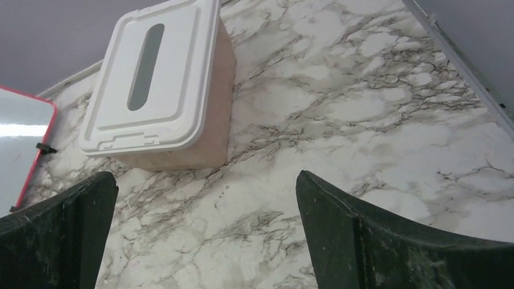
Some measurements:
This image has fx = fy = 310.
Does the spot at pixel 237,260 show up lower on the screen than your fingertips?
yes

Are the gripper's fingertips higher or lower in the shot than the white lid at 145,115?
lower

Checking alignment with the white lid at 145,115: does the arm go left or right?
left

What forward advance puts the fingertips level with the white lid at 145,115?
approx. 22.2 cm

